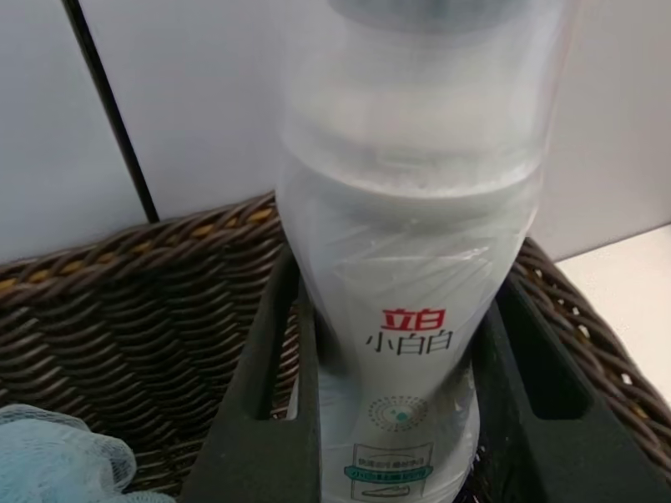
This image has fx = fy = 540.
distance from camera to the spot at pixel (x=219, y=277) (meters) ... 0.191
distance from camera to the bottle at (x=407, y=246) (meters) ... 0.078
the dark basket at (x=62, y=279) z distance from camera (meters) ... 0.169
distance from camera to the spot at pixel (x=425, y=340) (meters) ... 0.089
